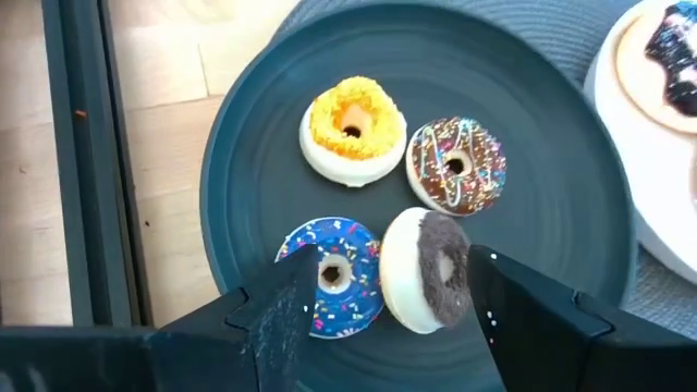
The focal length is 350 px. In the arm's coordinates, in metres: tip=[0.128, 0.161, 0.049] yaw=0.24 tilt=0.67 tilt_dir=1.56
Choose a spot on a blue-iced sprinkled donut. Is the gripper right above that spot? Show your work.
Blue-iced sprinkled donut: at (331, 271)
Going straight down, the gripper lands at: (365, 269)
Error right in the picture ≈ -0.013 m
Error up in the picture ≈ -0.001 m
Picture right, in the arm's axes = (cos(yaw), sin(yaw)) = (cos(0.24), sin(0.24)) = (0.971, 0.238)
Picture up, in the arm's axes = (-sin(yaw), cos(yaw)) = (-0.238, 0.971)
Move = error right × picture right + error up × picture up = -0.013 × (0.971, 0.238) + (-0.001) × (-0.238, 0.971) = (-0.012, -0.004) m
Target = tip + move = (0.128, 0.161) + (-0.012, -0.004) = (0.116, 0.157) m
Length of the move = √((-0.012)² + (-0.004)²) = 0.013 m
Lined up (within 0.02 m)? 0.013 < 0.02, so yes
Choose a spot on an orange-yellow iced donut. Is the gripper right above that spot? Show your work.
Orange-yellow iced donut: at (353, 124)
Going straight down, the gripper lands at: (365, 269)
Error right in the picture ≈ -0.002 m
Error up in the picture ≈ 0.066 m
Picture right, in the arm's axes = (cos(yaw), sin(yaw)) = (cos(0.24), sin(0.24)) = (0.971, 0.238)
Picture up, in the arm's axes = (-sin(yaw), cos(yaw)) = (-0.238, 0.971)
Move = error right × picture right + error up × picture up = -0.002 × (0.971, 0.238) + 0.066 × (-0.238, 0.971) = (-0.018, 0.064) m
Target = tip + move = (0.128, 0.161) + (-0.018, 0.064) = (0.110, 0.225) m
Length of the move = √((-0.018)² + 0.064²) = 0.066 m
Lined up (within 0.02 m)? 0.066 ≥ 0.02, so no
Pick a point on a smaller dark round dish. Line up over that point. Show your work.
Smaller dark round dish: at (261, 163)
Going straight down, the gripper lands at: (365, 269)
Error right in the picture ≈ -0.042 m
Error up in the picture ≈ 0.047 m
Picture right, in the arm's axes = (cos(yaw), sin(yaw)) = (cos(0.24), sin(0.24)) = (0.971, 0.238)
Picture up, in the arm's axes = (-sin(yaw), cos(yaw)) = (-0.238, 0.971)
Move = error right × picture right + error up × picture up = -0.042 × (0.971, 0.238) + 0.047 × (-0.238, 0.971) = (-0.052, 0.036) m
Target = tip + move = (0.128, 0.161) + (-0.052, 0.036) = (0.076, 0.197) m
Length of the move = √((-0.052)² + 0.036²) = 0.063 m
Lined up before the move (within 0.02 m)? 0.063 ≥ 0.02, so no
